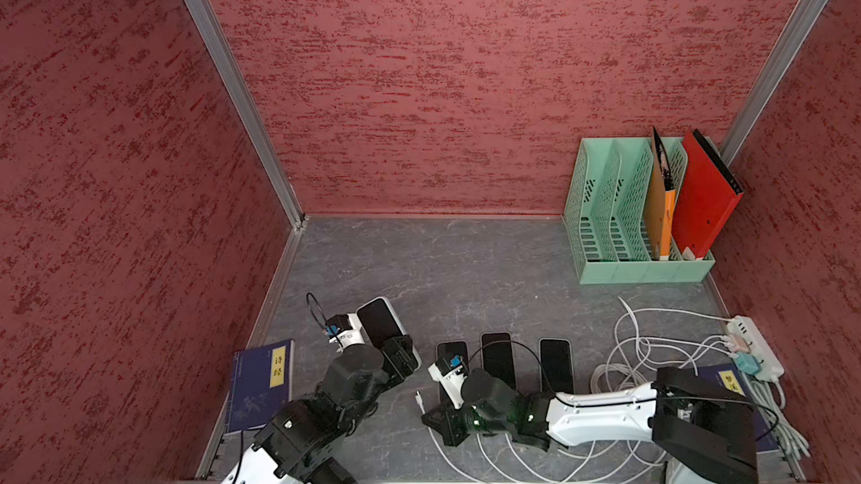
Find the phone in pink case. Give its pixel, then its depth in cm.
(496, 355), 92.2 cm
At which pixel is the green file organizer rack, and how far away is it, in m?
(613, 232), 1.186 m
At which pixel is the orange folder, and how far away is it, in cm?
(662, 214), 91.6 cm
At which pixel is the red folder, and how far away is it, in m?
(697, 221), 0.950 m
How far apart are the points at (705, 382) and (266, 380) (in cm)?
84.7
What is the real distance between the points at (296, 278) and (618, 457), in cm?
87.7
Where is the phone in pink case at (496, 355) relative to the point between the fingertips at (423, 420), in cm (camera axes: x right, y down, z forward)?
14.7, -9.1, 13.6
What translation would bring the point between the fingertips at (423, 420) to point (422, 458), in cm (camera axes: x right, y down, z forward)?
-0.6, 8.7, 2.8
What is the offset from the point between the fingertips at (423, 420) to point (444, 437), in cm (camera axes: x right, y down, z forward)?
4.5, -0.4, -8.2
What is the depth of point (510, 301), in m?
1.047
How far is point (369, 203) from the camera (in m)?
1.242
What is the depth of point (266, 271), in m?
1.109
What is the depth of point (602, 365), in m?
0.926
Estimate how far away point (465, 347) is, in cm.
95.8
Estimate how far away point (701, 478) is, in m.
0.486
